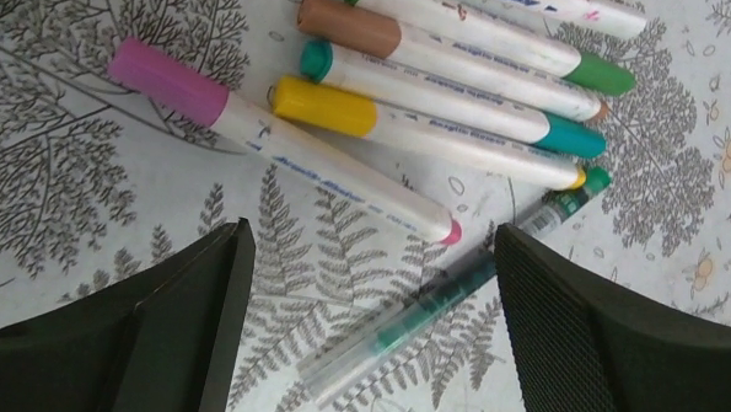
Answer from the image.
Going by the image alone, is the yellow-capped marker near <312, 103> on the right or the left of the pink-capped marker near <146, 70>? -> Right.
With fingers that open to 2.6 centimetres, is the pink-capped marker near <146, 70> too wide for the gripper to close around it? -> Nope.
